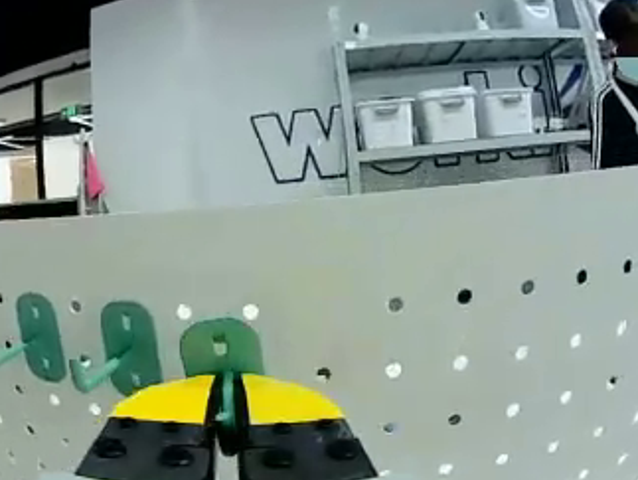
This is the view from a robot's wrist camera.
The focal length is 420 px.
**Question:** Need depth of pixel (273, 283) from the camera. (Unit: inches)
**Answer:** 5.8

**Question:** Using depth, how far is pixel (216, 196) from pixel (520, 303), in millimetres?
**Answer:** 2580

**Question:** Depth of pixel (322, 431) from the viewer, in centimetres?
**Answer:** 8.8

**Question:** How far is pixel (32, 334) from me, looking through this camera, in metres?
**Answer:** 0.160

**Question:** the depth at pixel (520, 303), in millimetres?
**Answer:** 145

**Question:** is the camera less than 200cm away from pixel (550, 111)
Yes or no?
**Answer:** No.

